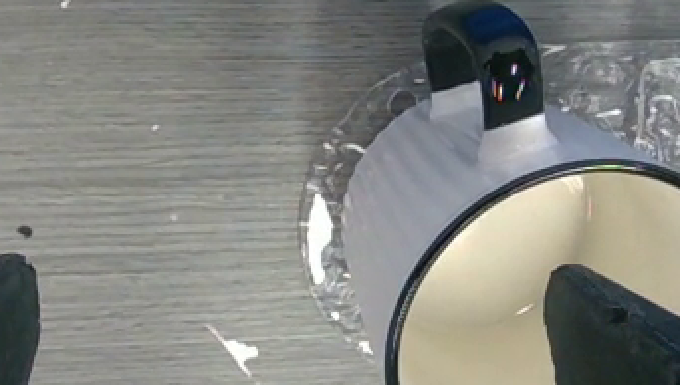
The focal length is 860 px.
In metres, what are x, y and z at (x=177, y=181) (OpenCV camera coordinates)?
(-0.052, -0.004, 0.272)

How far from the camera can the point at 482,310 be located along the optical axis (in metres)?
0.287

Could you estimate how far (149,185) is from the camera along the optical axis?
0.272 meters

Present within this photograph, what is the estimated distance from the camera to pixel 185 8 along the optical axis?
0.841ft

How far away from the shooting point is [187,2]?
0.256 m

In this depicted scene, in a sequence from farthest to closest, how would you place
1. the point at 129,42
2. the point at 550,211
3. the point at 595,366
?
the point at 550,211
the point at 129,42
the point at 595,366

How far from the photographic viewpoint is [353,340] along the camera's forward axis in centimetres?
29.7

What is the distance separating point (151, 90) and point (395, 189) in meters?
0.090

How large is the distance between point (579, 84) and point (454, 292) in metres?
0.079

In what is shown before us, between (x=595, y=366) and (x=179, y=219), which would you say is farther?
(x=179, y=219)

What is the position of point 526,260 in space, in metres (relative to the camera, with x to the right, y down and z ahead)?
(0.061, 0.022, 0.284)

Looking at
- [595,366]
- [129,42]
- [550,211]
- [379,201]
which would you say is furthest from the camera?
[550,211]

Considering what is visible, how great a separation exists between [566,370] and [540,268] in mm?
150

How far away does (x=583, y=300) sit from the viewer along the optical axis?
0.427 feet

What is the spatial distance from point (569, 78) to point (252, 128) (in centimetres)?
10.3

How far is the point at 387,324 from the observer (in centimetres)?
18.7

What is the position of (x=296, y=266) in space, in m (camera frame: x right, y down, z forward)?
(-0.015, 0.025, 0.287)

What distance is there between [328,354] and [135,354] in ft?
0.216

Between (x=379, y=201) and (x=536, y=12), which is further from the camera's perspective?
(x=536, y=12)

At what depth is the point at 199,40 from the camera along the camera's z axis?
260mm

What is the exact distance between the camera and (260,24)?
0.261 metres

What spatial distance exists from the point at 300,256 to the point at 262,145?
0.132ft

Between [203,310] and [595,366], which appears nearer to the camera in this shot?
[595,366]
